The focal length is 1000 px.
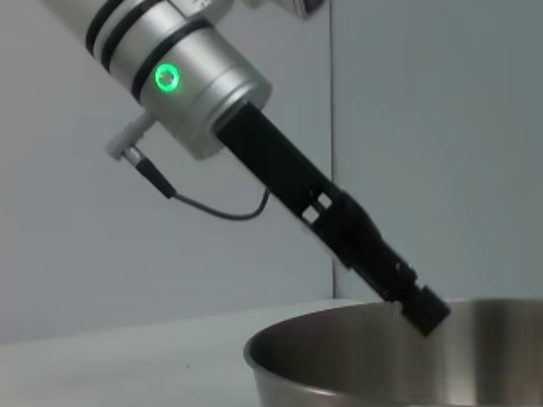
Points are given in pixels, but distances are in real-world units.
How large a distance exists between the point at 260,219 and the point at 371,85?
17.9 centimetres

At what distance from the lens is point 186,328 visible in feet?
3.160

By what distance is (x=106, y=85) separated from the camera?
37.20 inches

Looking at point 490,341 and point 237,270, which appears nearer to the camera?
point 490,341

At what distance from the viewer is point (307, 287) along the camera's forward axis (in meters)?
1.071

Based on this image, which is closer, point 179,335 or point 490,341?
point 490,341

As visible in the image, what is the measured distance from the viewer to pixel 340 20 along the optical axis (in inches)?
41.82

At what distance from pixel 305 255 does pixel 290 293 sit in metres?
0.044

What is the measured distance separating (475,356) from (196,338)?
1.381 ft

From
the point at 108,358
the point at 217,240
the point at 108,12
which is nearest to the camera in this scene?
the point at 108,12

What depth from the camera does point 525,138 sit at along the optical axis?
2.773 ft

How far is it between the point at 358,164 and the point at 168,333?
10.84 inches

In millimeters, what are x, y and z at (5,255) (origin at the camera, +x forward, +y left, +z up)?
(911, 234, -47)

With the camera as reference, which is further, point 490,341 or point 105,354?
point 105,354

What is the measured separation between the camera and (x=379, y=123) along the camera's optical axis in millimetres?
1019

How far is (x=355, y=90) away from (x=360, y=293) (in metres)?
0.218

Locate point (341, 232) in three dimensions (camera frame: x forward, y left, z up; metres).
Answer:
(0.497, -0.035, -0.014)

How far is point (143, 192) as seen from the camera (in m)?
0.971

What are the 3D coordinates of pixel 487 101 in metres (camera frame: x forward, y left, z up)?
(0.882, -0.192, 0.091)

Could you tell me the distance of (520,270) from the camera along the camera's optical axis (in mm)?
861

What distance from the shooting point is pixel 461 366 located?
20.88 inches

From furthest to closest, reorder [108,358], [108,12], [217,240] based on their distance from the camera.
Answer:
[217,240] → [108,358] → [108,12]

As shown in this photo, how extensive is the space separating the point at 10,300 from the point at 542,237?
0.471 metres
